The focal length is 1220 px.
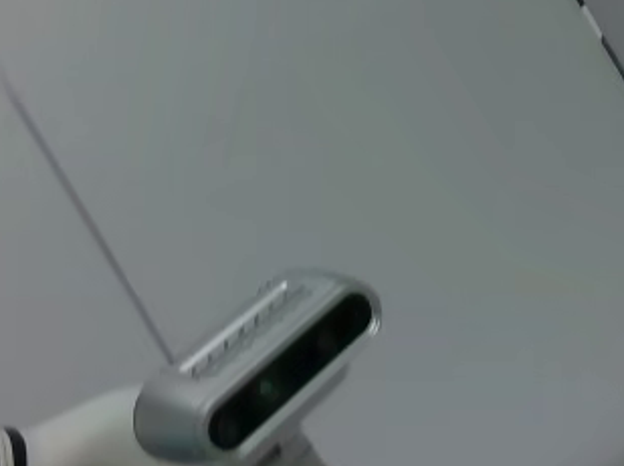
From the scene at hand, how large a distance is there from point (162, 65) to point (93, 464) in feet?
1.29

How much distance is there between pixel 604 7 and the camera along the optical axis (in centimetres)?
93.6

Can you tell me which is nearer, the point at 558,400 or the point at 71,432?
the point at 71,432

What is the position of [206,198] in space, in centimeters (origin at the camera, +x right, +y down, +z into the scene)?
(-7.6, -2.5, 88.9)

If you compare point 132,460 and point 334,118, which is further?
point 334,118

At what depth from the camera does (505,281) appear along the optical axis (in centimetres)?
93.6

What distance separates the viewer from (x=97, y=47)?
875 millimetres

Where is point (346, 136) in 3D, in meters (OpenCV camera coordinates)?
(0.025, -0.073, 0.913)

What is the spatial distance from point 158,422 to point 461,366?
500 millimetres

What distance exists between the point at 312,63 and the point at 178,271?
0.18 metres

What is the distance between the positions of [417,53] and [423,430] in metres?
0.28

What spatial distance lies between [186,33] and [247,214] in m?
0.14

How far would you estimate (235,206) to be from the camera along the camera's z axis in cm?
89.3

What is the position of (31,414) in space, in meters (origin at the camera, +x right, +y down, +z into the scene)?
(-0.188, 0.121, 0.856)

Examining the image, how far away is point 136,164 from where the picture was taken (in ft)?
2.88

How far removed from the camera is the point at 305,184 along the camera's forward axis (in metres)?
0.91

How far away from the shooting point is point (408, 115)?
925 millimetres

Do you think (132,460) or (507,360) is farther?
(507,360)

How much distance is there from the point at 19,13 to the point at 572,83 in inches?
16.61

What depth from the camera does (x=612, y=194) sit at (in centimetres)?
95.8

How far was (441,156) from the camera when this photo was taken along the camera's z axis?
36.59 inches
